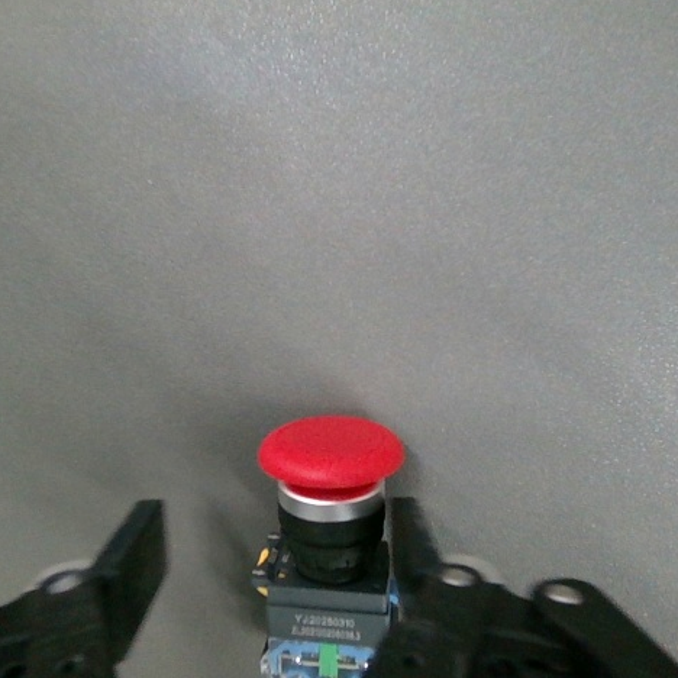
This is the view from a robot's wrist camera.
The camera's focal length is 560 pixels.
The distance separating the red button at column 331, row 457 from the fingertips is 0.04 m.
